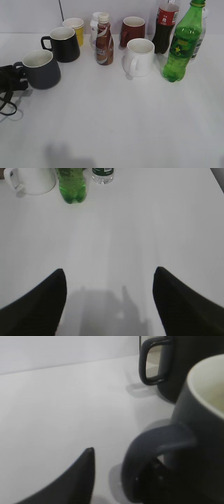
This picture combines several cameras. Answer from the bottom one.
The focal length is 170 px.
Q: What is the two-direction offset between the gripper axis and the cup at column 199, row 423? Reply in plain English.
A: The sideways and vertical offset from the gripper's axis to the cup at column 199, row 423 is 0.040 metres right and 0.042 metres up.
